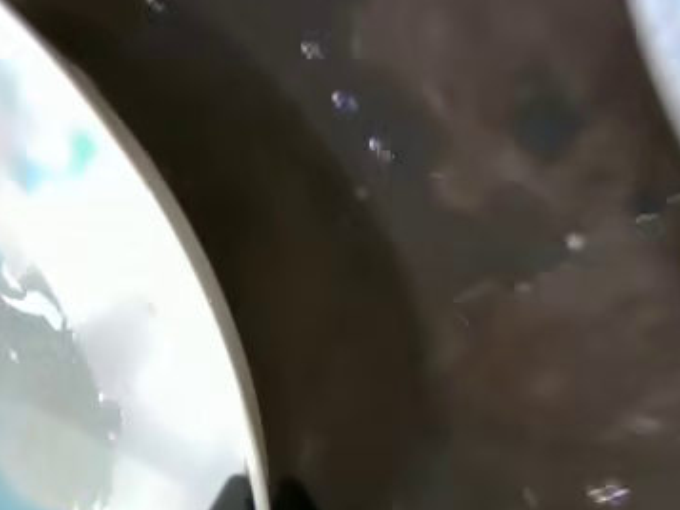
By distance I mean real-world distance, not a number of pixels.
pixel [540, 23] distance from pixel [40, 219] = 9 cm.
distance between pixel [267, 309] and pixel [427, 307] = 3 cm.
distance camera to pixel [540, 23] = 10 cm.
pixel [408, 145] to pixel [90, 451] straight line = 8 cm.
pixel [427, 307] z distance from camera = 11 cm.
pixel [408, 145] depth (from camera) = 11 cm.
